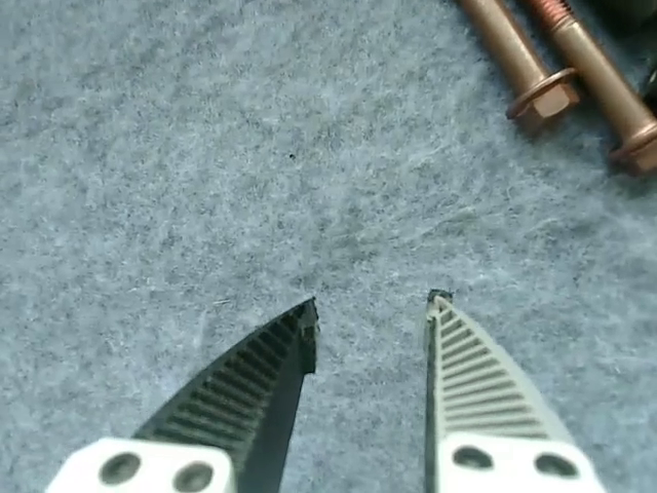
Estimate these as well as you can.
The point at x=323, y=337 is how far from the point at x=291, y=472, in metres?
About 0.049 metres.
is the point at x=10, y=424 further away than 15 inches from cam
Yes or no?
No.
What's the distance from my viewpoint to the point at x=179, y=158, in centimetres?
About 16.7 centimetres.
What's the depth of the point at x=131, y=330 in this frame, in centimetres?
About 17.5 centimetres.
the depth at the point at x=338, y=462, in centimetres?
About 15.7 centimetres.
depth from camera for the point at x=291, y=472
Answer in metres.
About 0.161 metres.
